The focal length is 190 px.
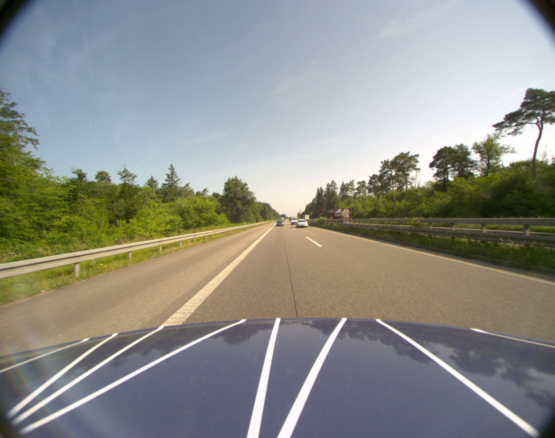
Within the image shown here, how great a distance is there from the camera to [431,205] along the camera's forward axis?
1894 inches

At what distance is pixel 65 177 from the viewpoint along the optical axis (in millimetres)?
31827

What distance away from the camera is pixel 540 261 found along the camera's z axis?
17.2 feet

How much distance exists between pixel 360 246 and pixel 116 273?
11.0m

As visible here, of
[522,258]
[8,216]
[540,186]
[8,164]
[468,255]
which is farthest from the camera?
[540,186]

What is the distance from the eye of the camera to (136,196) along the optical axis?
47462 millimetres

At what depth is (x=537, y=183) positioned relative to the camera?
24854 millimetres

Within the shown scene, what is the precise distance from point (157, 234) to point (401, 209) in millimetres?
59914

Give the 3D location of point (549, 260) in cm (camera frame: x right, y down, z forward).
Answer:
(740, 108, 532)

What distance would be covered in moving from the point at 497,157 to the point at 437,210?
80.3ft

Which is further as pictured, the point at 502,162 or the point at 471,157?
the point at 471,157

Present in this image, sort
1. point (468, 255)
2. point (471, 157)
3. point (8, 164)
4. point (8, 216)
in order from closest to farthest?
point (468, 255), point (8, 216), point (8, 164), point (471, 157)

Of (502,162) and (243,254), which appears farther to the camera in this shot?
(502,162)

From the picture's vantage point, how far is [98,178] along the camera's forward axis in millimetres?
49800

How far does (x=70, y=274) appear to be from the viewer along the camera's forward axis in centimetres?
604

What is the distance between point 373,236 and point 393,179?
50200 millimetres

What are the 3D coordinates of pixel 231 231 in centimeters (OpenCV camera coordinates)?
(-569, 119, 2337)

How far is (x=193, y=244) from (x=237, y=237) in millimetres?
5840

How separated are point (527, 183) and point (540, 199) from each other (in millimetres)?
3347

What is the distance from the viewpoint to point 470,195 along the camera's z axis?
34.0 meters

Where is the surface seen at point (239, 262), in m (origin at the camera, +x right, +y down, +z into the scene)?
(-1.58, 1.65, 7.83)

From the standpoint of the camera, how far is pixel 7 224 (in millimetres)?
18193

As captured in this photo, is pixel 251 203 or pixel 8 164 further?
pixel 251 203
